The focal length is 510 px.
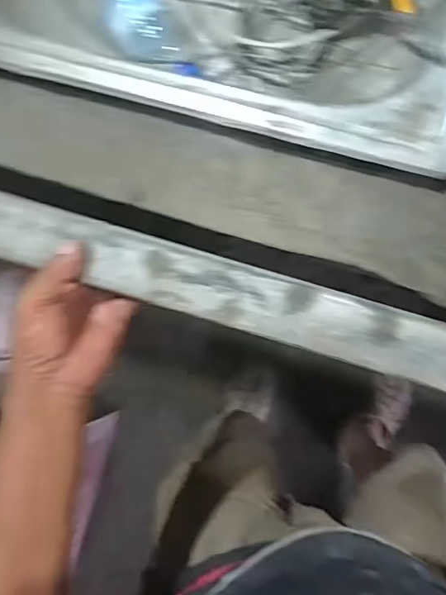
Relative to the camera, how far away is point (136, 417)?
1.524 m

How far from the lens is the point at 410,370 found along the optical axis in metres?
0.397

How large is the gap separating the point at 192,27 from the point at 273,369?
3.206 feet

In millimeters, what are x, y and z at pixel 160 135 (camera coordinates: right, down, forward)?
(-55, -152, 470)

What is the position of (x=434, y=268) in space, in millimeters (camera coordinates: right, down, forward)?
(183, -26, 417)

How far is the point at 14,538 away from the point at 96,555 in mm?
1224

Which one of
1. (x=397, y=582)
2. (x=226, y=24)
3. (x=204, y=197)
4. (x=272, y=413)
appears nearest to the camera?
(x=397, y=582)

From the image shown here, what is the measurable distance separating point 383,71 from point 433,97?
0.381 ft

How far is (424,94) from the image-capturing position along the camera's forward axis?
0.379 meters

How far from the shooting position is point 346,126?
403 millimetres

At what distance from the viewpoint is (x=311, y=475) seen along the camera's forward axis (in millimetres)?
1345

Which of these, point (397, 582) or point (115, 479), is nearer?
point (397, 582)

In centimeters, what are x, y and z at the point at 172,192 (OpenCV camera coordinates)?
(-4.4, -10.0, 47.2)

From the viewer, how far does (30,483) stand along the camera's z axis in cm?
41.7

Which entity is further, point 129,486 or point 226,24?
point 129,486

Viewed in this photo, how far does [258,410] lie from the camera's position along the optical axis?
4.532ft

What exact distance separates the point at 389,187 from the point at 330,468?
3.467ft

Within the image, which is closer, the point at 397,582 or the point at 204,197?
the point at 397,582

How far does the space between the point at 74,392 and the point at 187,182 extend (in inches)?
7.79

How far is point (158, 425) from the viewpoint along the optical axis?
1.502m

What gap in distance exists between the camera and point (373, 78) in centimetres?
47.9

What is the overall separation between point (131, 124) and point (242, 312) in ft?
0.680

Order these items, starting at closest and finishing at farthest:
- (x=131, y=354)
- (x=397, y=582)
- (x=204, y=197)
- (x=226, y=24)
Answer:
(x=397, y=582), (x=204, y=197), (x=226, y=24), (x=131, y=354)
